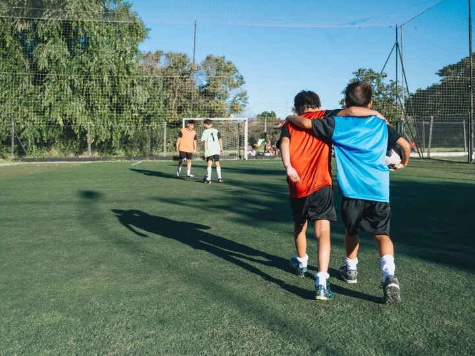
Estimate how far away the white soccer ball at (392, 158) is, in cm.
364.9
